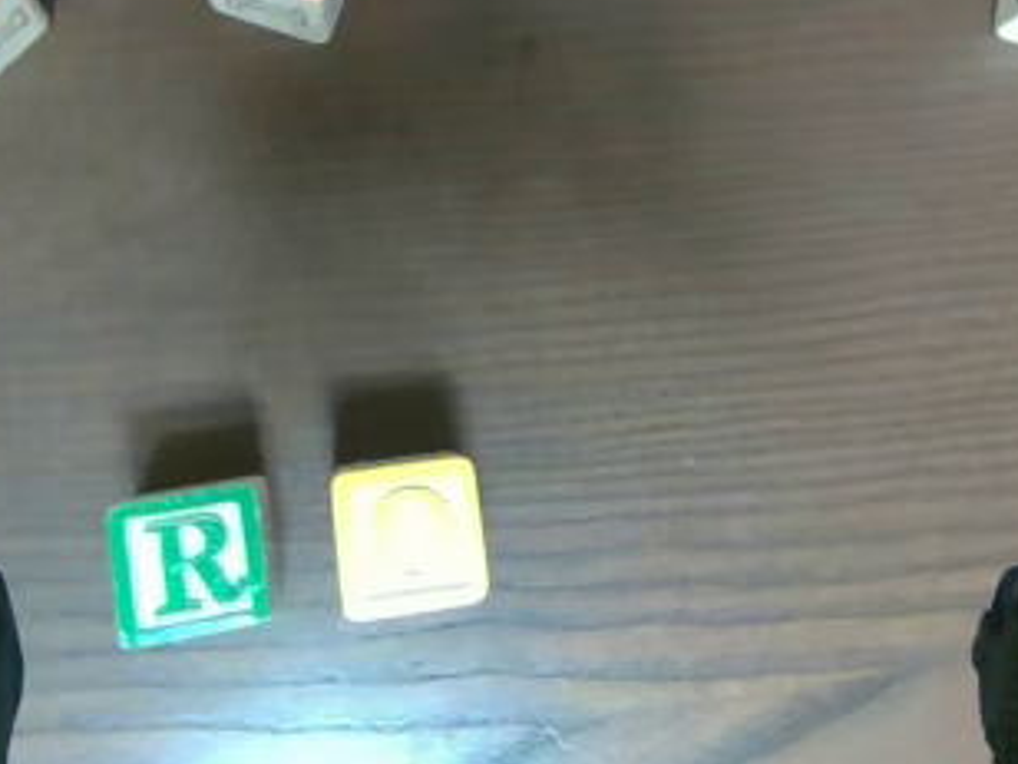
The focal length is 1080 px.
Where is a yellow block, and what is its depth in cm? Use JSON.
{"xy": [411, 560], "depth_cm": 22.0}
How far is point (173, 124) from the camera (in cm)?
25.7
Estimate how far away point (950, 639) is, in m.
0.265
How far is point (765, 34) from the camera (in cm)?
28.2
